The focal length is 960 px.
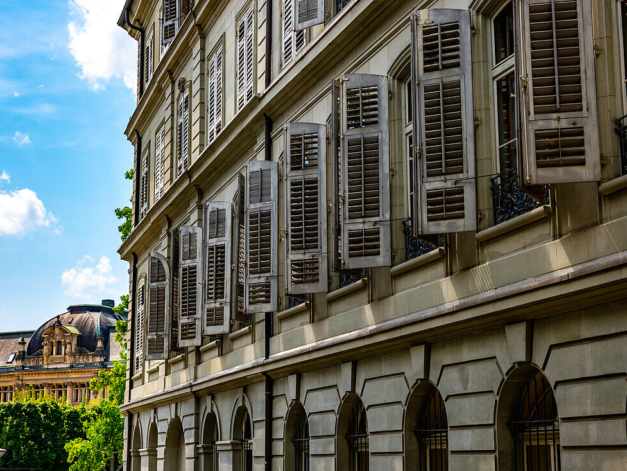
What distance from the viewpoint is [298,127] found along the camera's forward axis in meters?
16.8

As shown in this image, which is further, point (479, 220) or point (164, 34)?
point (164, 34)

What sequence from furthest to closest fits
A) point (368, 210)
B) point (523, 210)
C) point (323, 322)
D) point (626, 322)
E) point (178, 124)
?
point (178, 124), point (323, 322), point (368, 210), point (523, 210), point (626, 322)

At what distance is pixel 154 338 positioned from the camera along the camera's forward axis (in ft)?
87.0

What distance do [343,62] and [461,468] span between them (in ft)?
25.3

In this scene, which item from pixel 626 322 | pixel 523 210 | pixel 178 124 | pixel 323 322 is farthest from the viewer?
pixel 178 124

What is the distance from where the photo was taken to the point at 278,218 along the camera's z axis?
61.9 ft

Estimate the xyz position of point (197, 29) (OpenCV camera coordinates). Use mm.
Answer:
(-3248, -5743, 26870)

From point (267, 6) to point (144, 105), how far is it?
14697 millimetres

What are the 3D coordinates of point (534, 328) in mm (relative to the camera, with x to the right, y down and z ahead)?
(2539, 1060, 10989)

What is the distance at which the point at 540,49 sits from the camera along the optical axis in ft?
33.2

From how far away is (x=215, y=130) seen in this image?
974 inches

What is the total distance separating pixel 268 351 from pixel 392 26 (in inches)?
294

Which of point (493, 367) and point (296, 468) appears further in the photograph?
point (296, 468)

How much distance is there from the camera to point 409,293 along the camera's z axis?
13.8 meters

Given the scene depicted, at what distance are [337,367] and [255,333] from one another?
4346 millimetres

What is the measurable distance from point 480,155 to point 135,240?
77.6ft

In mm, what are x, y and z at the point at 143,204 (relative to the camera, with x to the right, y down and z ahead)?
(-6184, -1143, 34955)

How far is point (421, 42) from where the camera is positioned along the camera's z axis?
40.6 feet

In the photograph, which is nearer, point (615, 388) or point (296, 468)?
point (615, 388)

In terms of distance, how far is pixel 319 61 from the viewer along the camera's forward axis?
57.1 ft

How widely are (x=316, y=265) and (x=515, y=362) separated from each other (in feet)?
18.8

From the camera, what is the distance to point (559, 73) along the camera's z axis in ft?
32.7
